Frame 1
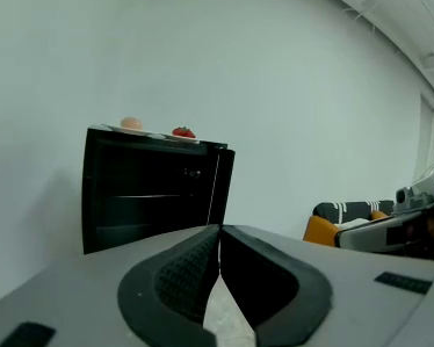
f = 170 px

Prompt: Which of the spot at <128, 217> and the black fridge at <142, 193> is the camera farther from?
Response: the spot at <128, 217>

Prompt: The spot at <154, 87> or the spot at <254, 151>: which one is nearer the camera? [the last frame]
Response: the spot at <154, 87>

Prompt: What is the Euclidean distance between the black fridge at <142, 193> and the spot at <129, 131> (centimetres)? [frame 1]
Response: around 20.3 centimeters

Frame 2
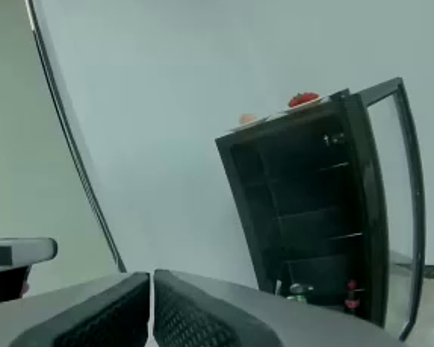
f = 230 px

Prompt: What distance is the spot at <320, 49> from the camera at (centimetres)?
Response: around 105.8 centimeters

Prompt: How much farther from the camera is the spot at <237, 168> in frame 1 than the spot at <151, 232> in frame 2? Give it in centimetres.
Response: 29.7 centimeters

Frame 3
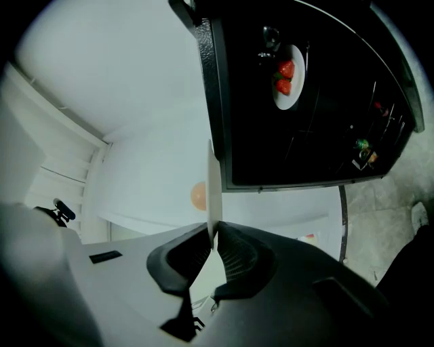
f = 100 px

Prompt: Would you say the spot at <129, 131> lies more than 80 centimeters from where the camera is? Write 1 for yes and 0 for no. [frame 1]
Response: 0

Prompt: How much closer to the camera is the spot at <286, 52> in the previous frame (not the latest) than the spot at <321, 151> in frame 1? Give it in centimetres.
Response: 20.8 centimeters

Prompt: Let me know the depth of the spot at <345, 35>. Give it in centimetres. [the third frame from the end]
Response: around 120.5 centimeters

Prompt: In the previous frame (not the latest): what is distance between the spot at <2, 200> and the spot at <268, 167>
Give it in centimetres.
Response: around 113.3 centimeters

